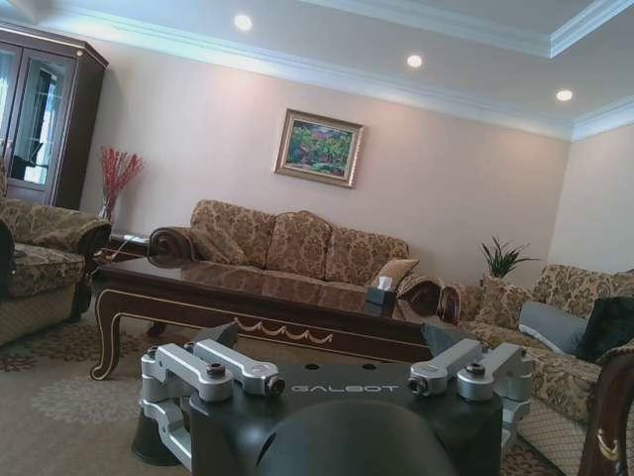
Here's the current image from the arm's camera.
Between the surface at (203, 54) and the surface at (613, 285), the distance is 3.83 metres.
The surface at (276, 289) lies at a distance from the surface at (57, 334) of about 1.28 metres.
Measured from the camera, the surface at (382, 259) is 3.59 metres away.
